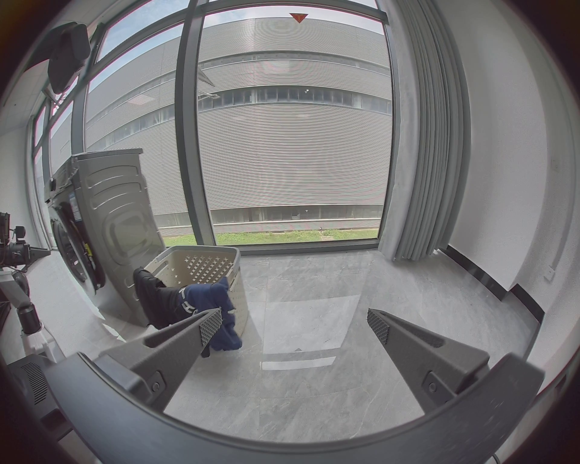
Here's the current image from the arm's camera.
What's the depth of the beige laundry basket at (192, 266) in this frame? Roughly 27 inches
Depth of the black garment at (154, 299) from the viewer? Roughly 16 inches
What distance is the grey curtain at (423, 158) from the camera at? Roughly 29 inches
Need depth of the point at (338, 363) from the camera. Roughly 19 inches
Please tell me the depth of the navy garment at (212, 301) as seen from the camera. Roughly 15 inches
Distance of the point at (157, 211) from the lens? Roughly 42 inches
